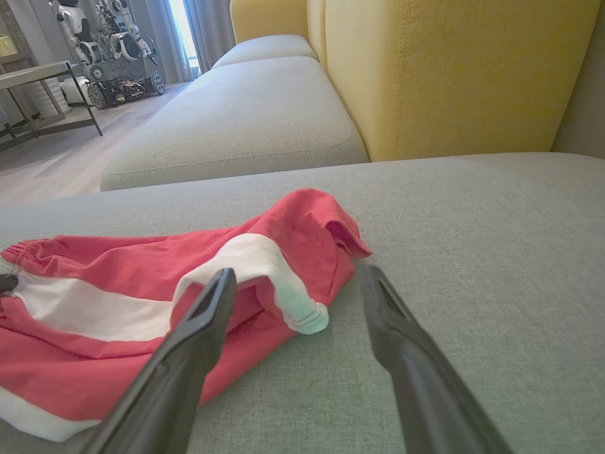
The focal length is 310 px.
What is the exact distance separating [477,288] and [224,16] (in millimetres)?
3813

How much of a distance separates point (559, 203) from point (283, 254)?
283mm

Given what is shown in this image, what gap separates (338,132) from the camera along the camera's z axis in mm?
639

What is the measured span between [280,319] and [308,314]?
0.020 metres

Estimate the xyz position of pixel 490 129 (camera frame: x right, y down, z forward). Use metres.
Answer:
(0.309, -0.160, 0.526)

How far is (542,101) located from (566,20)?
0.363 feet

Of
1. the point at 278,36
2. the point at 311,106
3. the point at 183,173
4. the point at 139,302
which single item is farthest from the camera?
the point at 278,36

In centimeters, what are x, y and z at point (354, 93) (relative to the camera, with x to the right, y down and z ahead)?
(12.0, -31.1, 75.3)

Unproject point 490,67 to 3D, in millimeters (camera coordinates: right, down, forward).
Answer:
(276, -234, 473)

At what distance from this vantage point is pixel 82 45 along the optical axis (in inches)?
116.27

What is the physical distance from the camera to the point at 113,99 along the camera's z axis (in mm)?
2897

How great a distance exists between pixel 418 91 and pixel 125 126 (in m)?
2.341

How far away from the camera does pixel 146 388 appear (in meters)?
0.061

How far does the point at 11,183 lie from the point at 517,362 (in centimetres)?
221.5

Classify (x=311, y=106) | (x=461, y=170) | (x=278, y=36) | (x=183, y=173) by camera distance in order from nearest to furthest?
1. (x=461, y=170)
2. (x=183, y=173)
3. (x=311, y=106)
4. (x=278, y=36)

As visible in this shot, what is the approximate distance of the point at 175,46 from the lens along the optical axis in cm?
330.2

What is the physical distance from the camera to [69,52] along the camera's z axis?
10.309 feet

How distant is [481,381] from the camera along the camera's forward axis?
167 millimetres

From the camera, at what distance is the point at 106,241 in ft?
0.808

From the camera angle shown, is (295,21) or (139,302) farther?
(295,21)

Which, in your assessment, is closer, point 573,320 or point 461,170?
point 573,320

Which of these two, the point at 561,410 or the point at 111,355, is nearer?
the point at 561,410

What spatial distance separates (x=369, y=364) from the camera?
18.0cm
